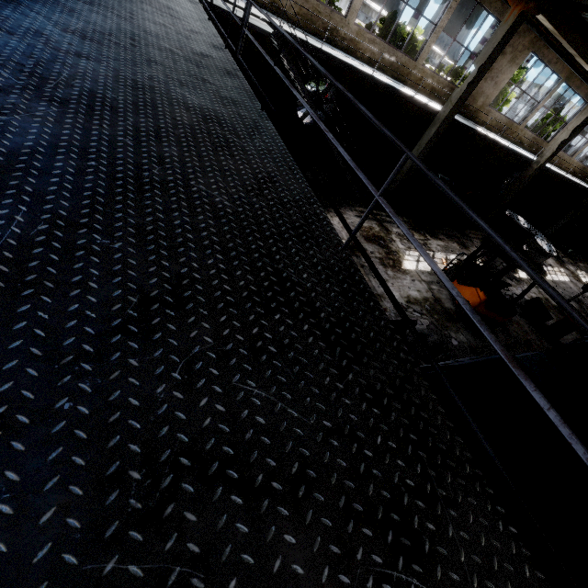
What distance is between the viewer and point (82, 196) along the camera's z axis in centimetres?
132

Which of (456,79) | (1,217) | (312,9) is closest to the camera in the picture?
(1,217)

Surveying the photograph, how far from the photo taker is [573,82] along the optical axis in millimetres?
16906

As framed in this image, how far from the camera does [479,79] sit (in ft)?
38.0

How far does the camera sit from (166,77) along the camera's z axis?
2.63 metres

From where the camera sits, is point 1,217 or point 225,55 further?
point 225,55

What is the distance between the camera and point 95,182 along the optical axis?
141cm

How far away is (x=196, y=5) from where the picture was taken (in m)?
5.57

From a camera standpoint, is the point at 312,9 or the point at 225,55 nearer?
the point at 225,55

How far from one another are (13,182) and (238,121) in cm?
191

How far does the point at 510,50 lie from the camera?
46.7ft

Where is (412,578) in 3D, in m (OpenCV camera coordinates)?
(0.35, 0.84, 0.87)

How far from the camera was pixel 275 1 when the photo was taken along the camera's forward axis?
1021 cm

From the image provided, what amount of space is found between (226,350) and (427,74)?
17857mm

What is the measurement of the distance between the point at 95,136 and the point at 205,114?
1079 mm

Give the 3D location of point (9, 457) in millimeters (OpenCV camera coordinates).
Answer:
(-676, 388, 699)

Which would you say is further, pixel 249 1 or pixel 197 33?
pixel 197 33

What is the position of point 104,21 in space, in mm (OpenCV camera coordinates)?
(-1889, -2713, 2928)

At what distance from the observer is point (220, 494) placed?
0.82m

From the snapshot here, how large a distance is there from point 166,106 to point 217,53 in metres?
2.37

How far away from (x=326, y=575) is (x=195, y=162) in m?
2.08

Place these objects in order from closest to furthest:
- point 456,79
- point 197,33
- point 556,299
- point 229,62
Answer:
point 556,299
point 229,62
point 197,33
point 456,79

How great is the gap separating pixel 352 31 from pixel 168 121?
534 inches
